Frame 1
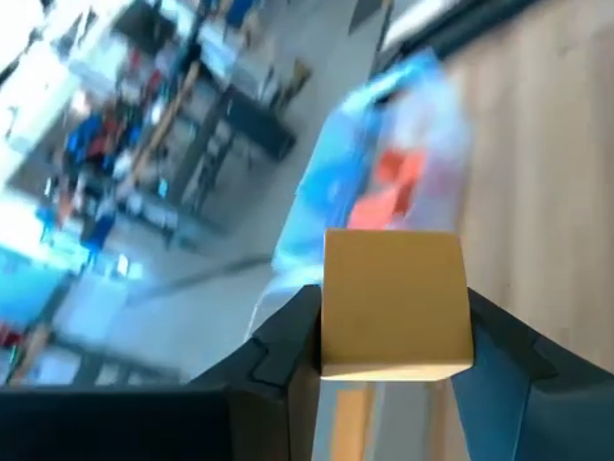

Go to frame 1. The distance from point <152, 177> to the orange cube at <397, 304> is 4.2m.
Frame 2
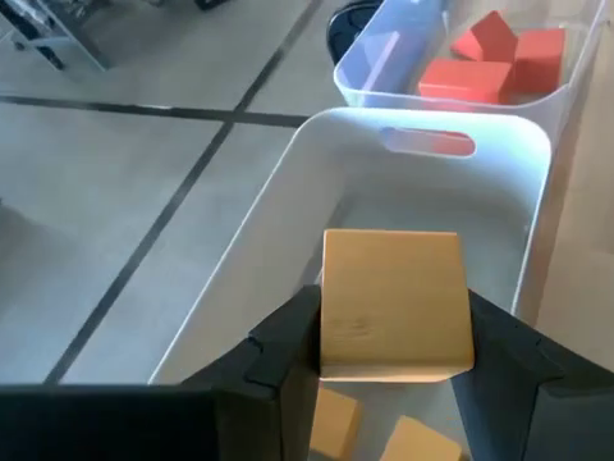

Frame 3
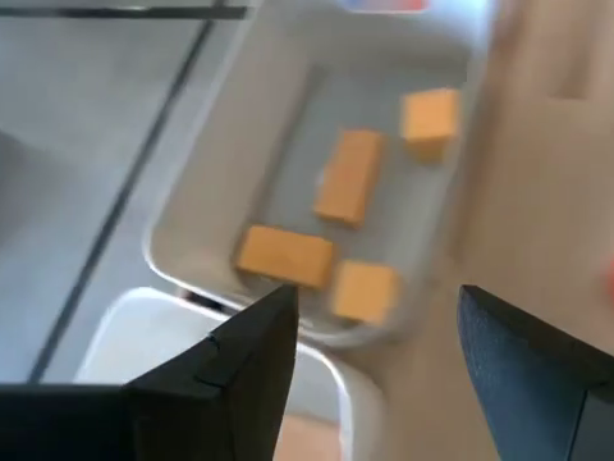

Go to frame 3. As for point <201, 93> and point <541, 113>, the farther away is point <201, 93>.
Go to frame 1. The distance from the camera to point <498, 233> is 0.3m.
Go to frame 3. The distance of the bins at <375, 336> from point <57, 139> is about 2.4m.
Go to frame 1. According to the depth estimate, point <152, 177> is 4.0m from the camera.
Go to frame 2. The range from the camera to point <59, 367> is 1.6m.
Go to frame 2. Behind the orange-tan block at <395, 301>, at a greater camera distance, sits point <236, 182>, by 1.7m.
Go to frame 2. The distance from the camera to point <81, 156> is 2.5m.
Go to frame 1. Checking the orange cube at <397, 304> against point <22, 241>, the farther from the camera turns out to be point <22, 241>.
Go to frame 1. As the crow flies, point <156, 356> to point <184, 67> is 2.8m.
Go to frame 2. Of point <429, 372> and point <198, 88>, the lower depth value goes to point <429, 372>.
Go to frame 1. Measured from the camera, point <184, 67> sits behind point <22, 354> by 0.8m.
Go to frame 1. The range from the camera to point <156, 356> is 3.4m.
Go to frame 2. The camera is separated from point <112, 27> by 3.5m.
